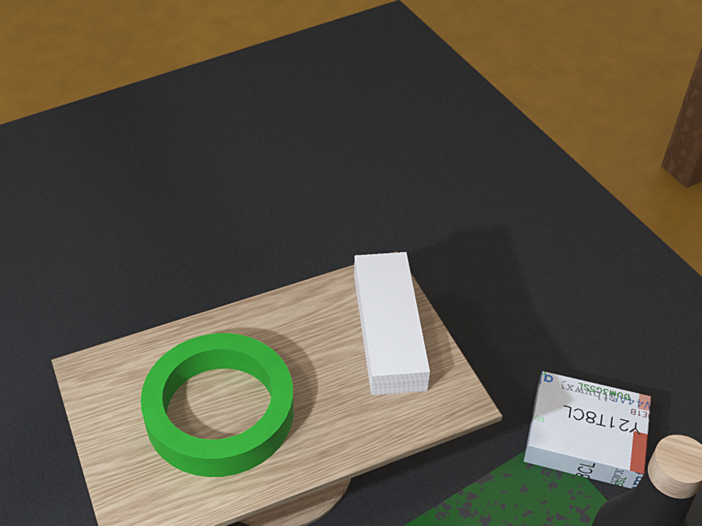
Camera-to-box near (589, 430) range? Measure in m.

0.775 meters

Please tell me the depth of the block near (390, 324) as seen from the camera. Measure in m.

0.713 meters

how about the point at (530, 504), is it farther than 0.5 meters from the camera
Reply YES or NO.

YES

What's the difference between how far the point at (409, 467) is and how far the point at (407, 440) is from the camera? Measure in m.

0.107 meters

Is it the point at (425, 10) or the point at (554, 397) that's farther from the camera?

The point at (425, 10)

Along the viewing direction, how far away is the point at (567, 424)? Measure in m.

0.778 meters

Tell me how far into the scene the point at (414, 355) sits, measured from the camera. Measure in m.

0.694 meters

